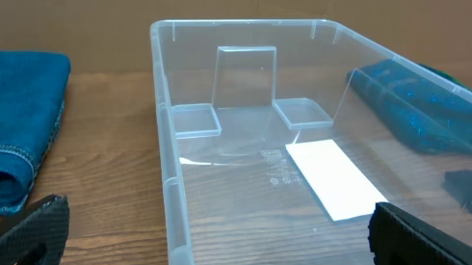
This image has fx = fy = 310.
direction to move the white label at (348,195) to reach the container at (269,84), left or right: left
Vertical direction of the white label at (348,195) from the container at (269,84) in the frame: down
